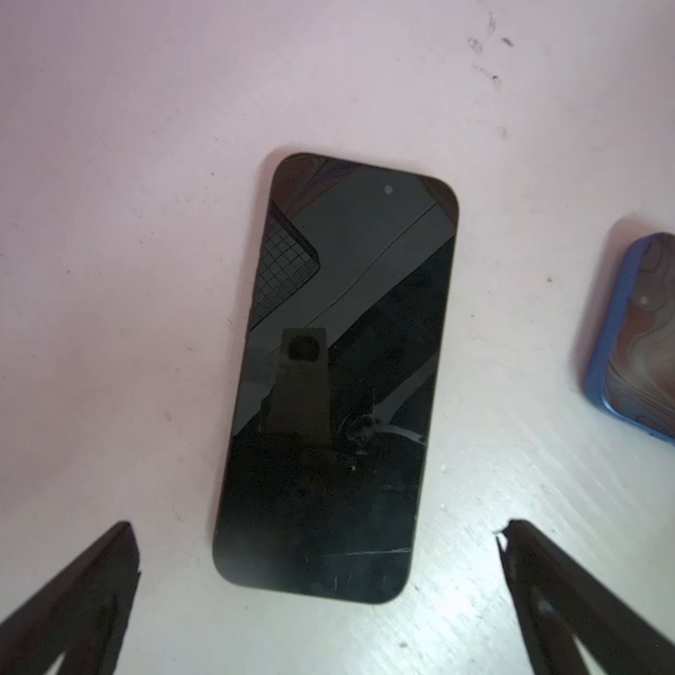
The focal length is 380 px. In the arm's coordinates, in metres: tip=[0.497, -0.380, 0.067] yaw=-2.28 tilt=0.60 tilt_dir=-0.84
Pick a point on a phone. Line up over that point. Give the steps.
Phone: at (331, 425)
Where the gripper would land: (309, 495)
Gap right in the image ≈ 0.009 m
Gap up in the image ≈ 0.023 m
Image right, in the arm's axes = (cos(yaw), sin(yaw)) = (cos(-2.28), sin(-2.28)) = (-0.651, -0.759)
Image up, in the arm's axes = (-sin(yaw), cos(yaw)) = (0.759, -0.651)
Move = gap right * image right + gap up * image up = 0.009 * (-0.651, -0.759) + 0.023 * (0.759, -0.651) = (0.012, -0.022) m
New position = tip + move = (0.497, -0.380) + (0.012, -0.022) = (0.509, -0.402) m
Length of the move = sqrt(0.012^2 + (-0.022)^2) = 0.025 m
Lined up before moving (within 0.02 m)? 0.025 >= 0.02, so no
